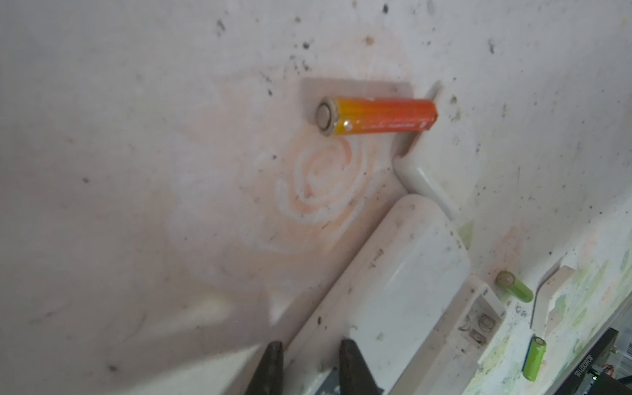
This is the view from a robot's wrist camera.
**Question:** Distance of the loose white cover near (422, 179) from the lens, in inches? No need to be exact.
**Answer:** About 4 in.

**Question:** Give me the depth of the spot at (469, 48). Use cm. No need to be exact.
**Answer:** About 11 cm.

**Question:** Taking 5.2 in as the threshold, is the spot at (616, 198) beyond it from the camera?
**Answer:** Yes.

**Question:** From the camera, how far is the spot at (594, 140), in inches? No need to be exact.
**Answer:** About 8 in.

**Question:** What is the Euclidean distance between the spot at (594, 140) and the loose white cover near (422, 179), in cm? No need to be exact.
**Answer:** About 18 cm.

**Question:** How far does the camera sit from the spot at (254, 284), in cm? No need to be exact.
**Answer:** About 9 cm.

